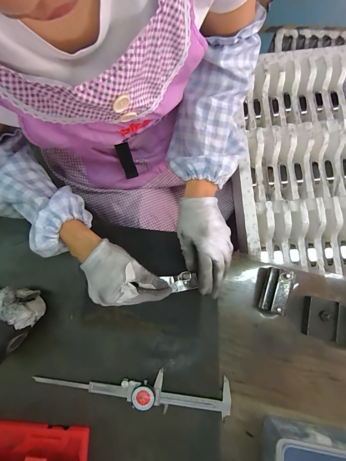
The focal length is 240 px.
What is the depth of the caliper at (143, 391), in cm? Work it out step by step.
Opposite edges: (32, 379), (230, 396)
Physical size ≈ 32.7 cm
Apparent size = √((230 - 32)² + (396 - 379)²) = 199 px
Distance from the camera = focal length · physical size / apparent size = 240 · 32.7 / 199 = 39.4 cm
